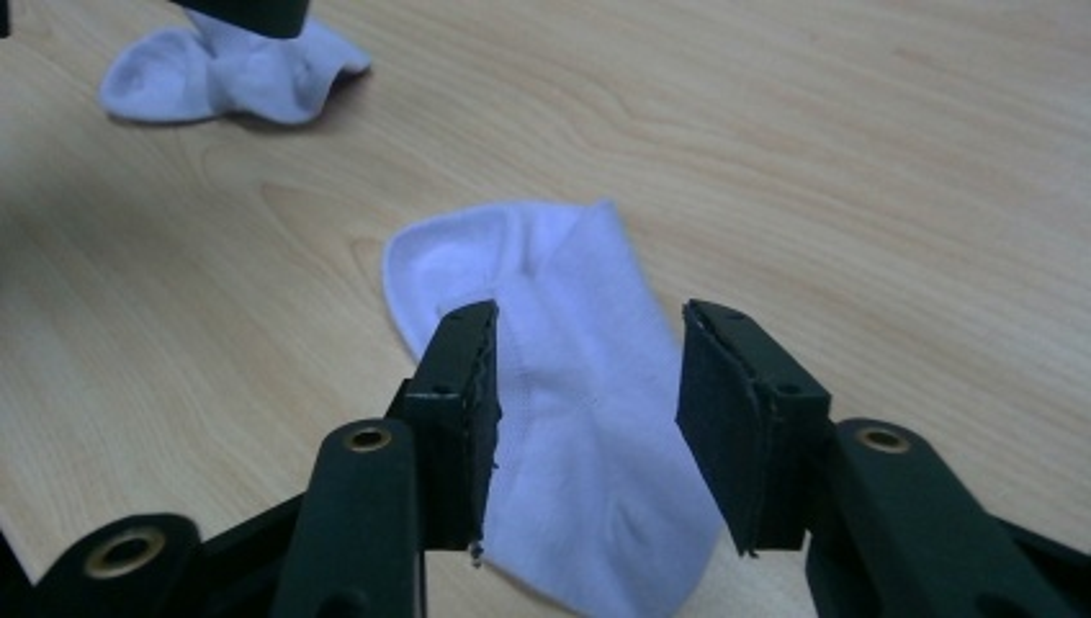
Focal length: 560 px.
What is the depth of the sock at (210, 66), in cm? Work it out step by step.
Real size ≈ 12.8 cm
Edges: (111, 66), (366, 66)
Size in pixels = 366 − 111 = 255 px
Depth = focal length × real size ÷ size in pixels = 560 × 12.8 ÷ 255 = 28.1 cm
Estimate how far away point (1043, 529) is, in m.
0.138
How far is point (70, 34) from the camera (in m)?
0.315
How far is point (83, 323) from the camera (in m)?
0.198
